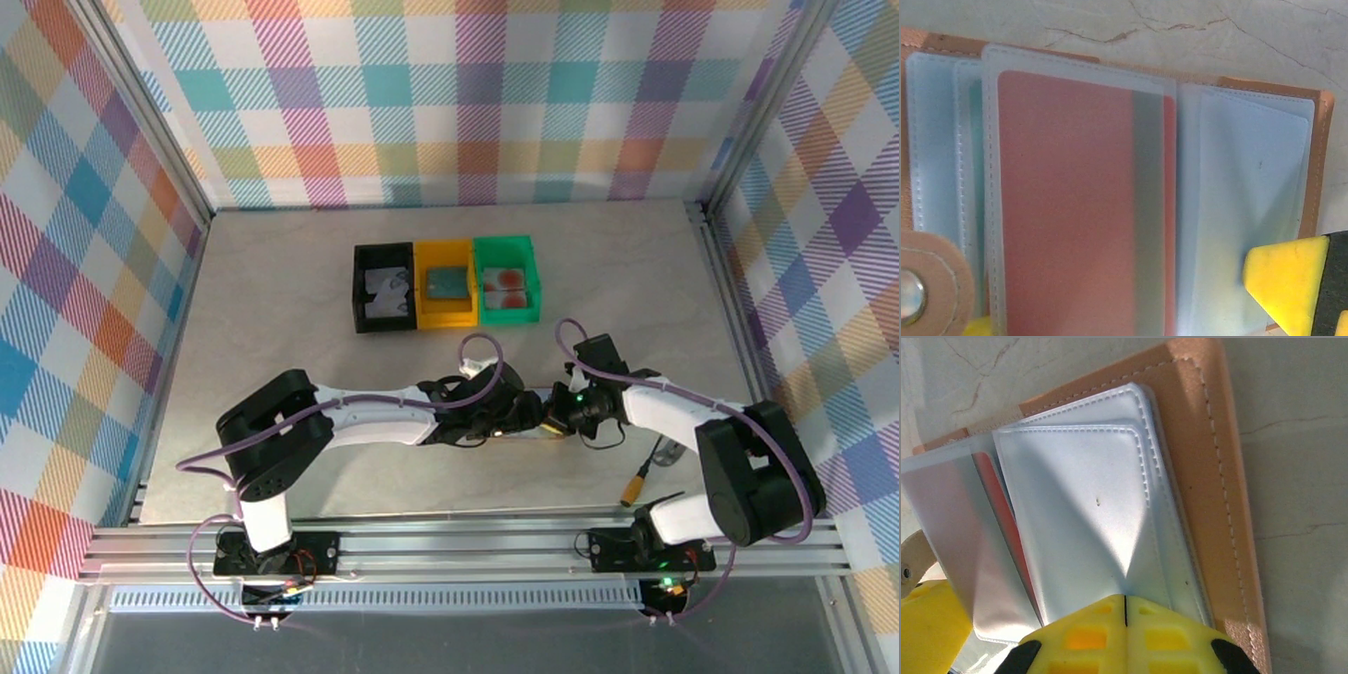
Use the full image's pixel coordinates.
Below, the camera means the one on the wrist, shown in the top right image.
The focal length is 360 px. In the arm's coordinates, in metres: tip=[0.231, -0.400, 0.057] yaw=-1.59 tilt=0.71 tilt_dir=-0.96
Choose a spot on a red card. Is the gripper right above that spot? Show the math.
Red card: pixel (1068, 239)
Where the gripper would land: (1134, 307)
Gap right in the image ~ -0.021 m
Gap up in the image ~ 0.024 m
Image right, in the arm's axes = (cos(yaw), sin(yaw)) = (cos(-1.59), sin(-1.59)) = (-0.019, -1.000)
Image up, in the arm's axes = (-sin(yaw), cos(yaw)) = (1.000, -0.019)
Move = gap right * image right + gap up * image up = -0.021 * (-0.019, -1.000) + 0.024 * (1.000, -0.019) = (0.024, 0.021) m
New position = tip + move = (0.231, -0.400) + (0.024, 0.021) = (0.255, -0.379) m
Length of the move = sqrt(0.024**2 + 0.021**2) = 0.032 m
Lined up (within 0.02 m)? 0.032 >= 0.02, so no
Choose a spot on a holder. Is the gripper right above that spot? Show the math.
Holder: pixel (1248, 184)
Where the gripper would land: (1134, 307)
Gap right in the image ~ 0.050 m
Gap up in the image ~ 0.036 m
Image right, in the arm's axes = (cos(yaw), sin(yaw)) = (cos(-1.59), sin(-1.59)) = (-0.019, -1.000)
Image up, in the arm's axes = (-sin(yaw), cos(yaw)) = (1.000, -0.019)
Move = gap right * image right + gap up * image up = 0.050 * (-0.019, -1.000) + 0.036 * (1.000, -0.019) = (0.035, -0.051) m
New position = tip + move = (0.231, -0.400) + (0.035, -0.051) = (0.266, -0.451) m
Length of the move = sqrt(0.035**2 + (-0.051)**2) = 0.062 m
Lined up (within 0.02 m)? 0.062 >= 0.02, so no
